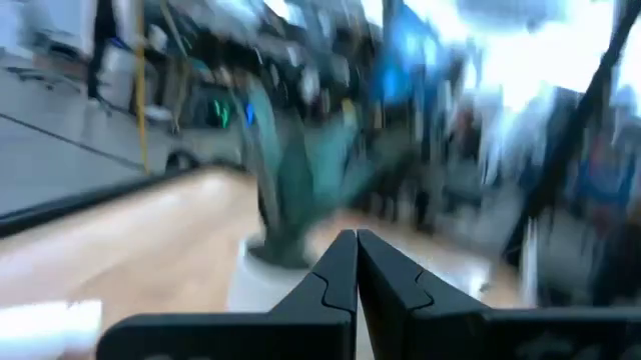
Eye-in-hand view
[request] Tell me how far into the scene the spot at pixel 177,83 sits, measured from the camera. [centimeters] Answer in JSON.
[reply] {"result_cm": 379.4}
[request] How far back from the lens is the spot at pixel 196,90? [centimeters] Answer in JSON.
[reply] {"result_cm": 379.0}
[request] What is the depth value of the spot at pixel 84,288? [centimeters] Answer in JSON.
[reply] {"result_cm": 31.5}
